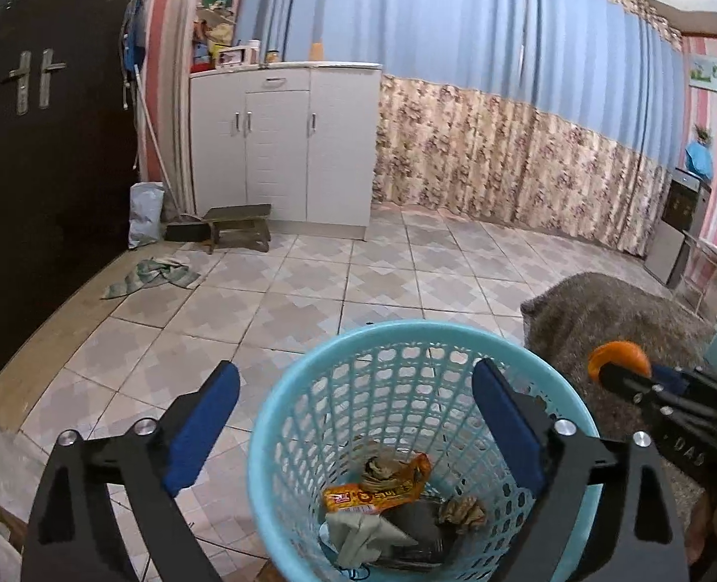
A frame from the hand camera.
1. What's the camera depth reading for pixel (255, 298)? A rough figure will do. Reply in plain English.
Estimated at 1.1 m.
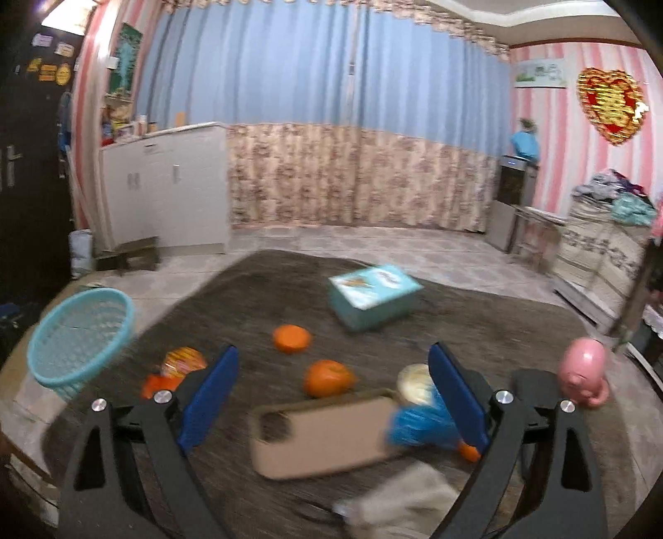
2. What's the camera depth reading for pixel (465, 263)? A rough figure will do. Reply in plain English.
Estimated at 1.9 m.
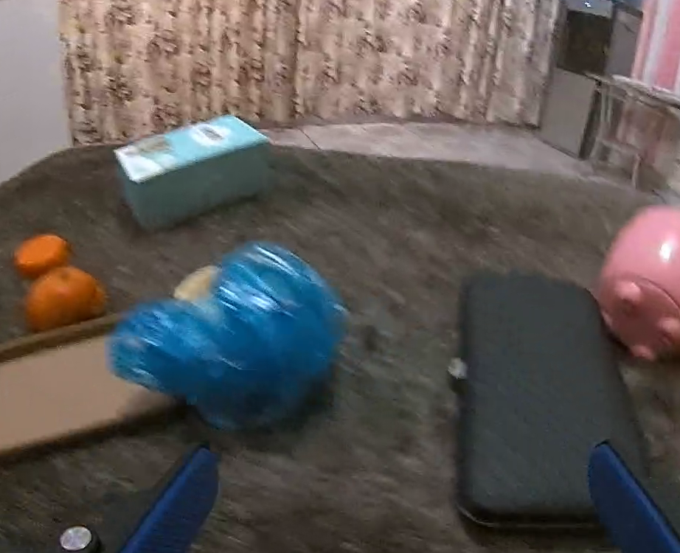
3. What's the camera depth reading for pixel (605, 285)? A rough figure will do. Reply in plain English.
Estimated at 0.2 m.
